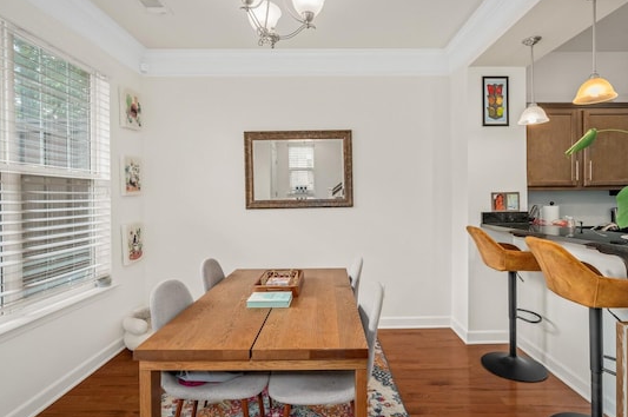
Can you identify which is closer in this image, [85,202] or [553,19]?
[553,19]

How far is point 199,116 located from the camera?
11.6ft

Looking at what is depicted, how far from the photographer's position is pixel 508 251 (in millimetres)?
2506

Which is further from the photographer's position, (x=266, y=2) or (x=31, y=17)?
(x=31, y=17)

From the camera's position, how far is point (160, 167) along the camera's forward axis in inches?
140

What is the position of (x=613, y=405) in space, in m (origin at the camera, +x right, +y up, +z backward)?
(1.70, -1.12, -2.11)

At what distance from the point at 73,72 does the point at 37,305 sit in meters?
1.59

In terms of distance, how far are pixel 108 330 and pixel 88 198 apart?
41.4 inches

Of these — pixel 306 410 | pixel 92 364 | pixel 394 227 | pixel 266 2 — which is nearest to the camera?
pixel 266 2

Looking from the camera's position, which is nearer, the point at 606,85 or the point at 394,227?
the point at 606,85

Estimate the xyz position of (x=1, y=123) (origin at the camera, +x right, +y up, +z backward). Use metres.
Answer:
(-1.69, 0.46, -2.10)

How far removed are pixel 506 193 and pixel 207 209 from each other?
8.72 ft

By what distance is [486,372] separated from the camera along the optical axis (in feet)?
8.75

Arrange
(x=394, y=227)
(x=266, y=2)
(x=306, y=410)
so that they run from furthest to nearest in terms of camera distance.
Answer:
1. (x=394, y=227)
2. (x=306, y=410)
3. (x=266, y=2)

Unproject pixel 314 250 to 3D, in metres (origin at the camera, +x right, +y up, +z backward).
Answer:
(0.00, -0.40, -3.58)

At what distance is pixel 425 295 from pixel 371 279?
539 mm

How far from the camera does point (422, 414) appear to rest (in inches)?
86.2

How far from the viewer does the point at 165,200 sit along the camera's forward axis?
3574 mm

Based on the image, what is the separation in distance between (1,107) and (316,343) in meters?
2.10

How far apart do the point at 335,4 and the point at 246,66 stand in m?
1.17

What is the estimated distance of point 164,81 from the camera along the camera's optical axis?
11.6 feet

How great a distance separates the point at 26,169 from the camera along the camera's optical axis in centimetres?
225

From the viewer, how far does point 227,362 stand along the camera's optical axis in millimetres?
1500
